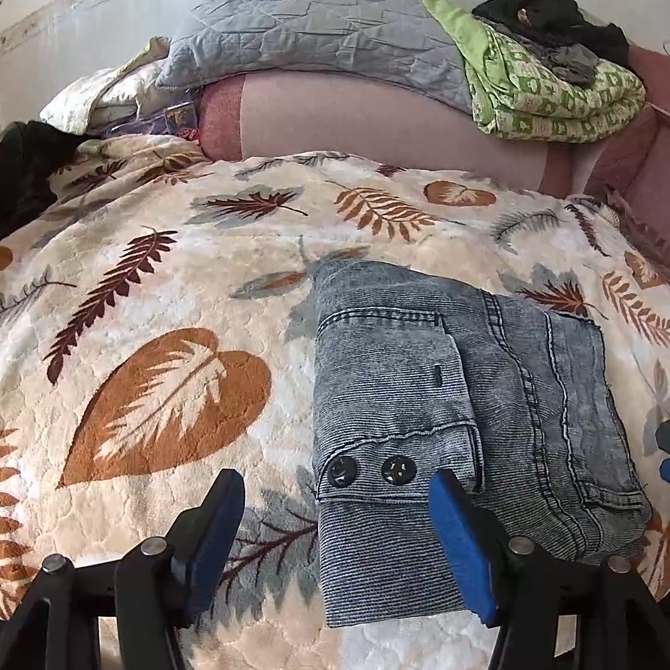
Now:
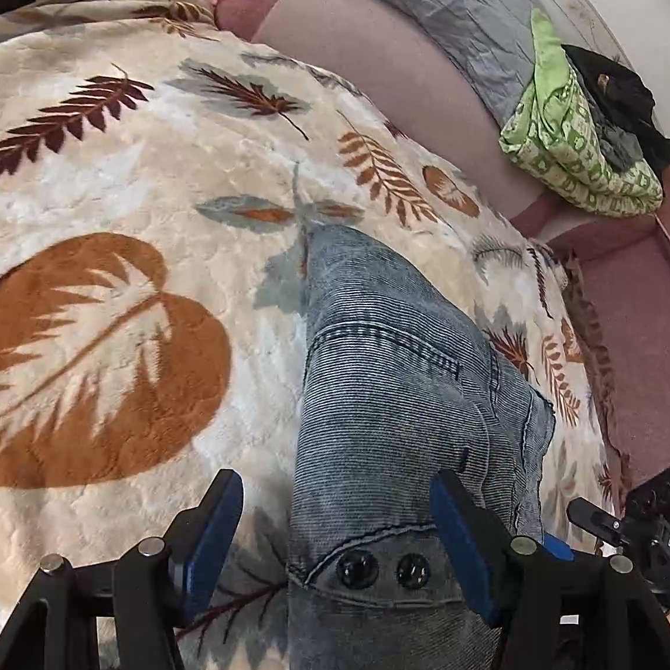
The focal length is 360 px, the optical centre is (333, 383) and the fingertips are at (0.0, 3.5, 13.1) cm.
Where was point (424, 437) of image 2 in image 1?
[392, 368]
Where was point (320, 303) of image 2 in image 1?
[317, 317]
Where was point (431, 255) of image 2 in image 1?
[438, 252]
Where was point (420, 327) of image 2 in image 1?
[386, 300]
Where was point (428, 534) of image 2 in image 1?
[410, 438]
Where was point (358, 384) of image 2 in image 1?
[334, 351]
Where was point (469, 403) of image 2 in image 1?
[444, 335]
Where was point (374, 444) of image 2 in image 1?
[349, 384]
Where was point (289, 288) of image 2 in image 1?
[311, 322]
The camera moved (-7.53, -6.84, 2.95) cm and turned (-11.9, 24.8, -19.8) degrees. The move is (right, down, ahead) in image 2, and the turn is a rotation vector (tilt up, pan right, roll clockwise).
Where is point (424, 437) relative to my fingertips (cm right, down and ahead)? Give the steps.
Match in image 1: (392, 368)
Lens distortion: small
Without the rotation = (392, 368) rotated by (11.9, -24.8, 19.8) degrees = (251, 285)
Shift in x = 251 - 424 = -173 px
Pixels from centre = 251 - 333 = -82 px
Depth = (focal length * move right - pixels from centre * move ahead) / shift = (360 * (-7.53) - (-82) * 2.95) / (-173) = (-2710.8 - (-241.9)) / (-173) = -2468.9 / (-173) = 14.3 cm
Right of the camera = (x - centre x) * depth / focal length = (424 - 333) * 14.3 / 360 = 3.6 cm
Down from the camera = (y - centre y) * depth / focal length = (437 - 383) * 14.3 / 360 = 2.1 cm
Offset = (right, down, depth) - fingertips = (3.6, 2.1, 14.3) - (0.0, 3.5, 13.1) = (3.6, -1.4, 1.2) cm
Between the fingers? maybe
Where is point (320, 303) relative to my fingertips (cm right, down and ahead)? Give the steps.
Match in image 1: (317, 317)
Lens distortion: small
Without the rotation = (317, 317) rotated by (11.9, -24.8, 19.8) degrees = (187, 192)
Shift in x = 187 - 320 = -133 px
Pixels from centre = 187 - 333 = -146 px
Depth = (focal length * move right - pixels from centre * move ahead) / shift = (360 * (-7.53) - (-146) * 2.95) / (-133) = (-2710.8 - (-430.7)) / (-133) = -2280.1 / (-133) = 17.1 cm
Right of the camera = (x - centre x) * depth / focal length = (320 - 333) * 17.1 / 360 = -0.6 cm
Down from the camera = (y - centre y) * depth / focal length = (303 - 383) * 17.1 / 360 = -3.8 cm
Offset = (right, down, depth) - fingertips = (-0.6, -3.8, 17.1) - (0.0, 3.5, 13.1) = (-0.6, -7.3, 4.0) cm
Between the fingers? no
